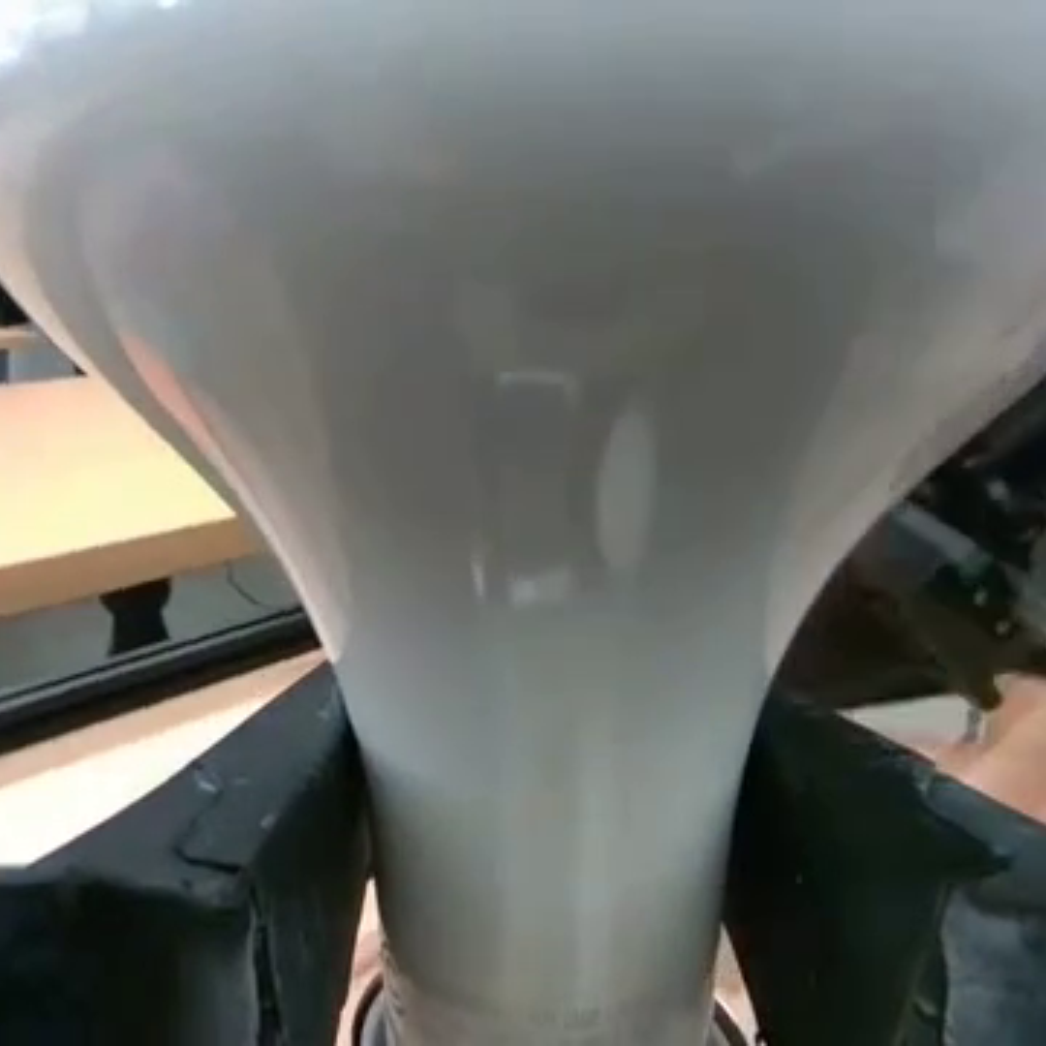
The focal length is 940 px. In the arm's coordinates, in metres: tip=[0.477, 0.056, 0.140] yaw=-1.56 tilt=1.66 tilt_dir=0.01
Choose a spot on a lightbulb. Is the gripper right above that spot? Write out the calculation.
Lightbulb: at (599, 437)
Where the gripper would land: below the picture
Gap right in the picture ~ -0.002 m
Gap up in the picture ~ -0.049 m, ignoring height (the point only appears above the landing spot because of the viewpoint)
Picture right, in the arm's axes = (cos(yaw), sin(yaw)) = (cos(-1.56), sin(-1.56)) = (0.011, -1.000)
Picture up, in the arm's axes = (-sin(yaw), cos(yaw)) = (1.000, 0.011)
Move = gap right * picture right + gap up * picture up = -0.002 * (0.011, -1.000) + (-0.049) * (1.000, 0.011) = (-0.049, 0.001) m
New position = tip + move = (0.477, 0.056) + (-0.049, 0.001) = (0.428, 0.057) m
Length of the move = sqrt((-0.049)**2 + 0.001**2) = 0.049 m
Lined up (within 0.02 m)? 0.049 >= 0.02, so no
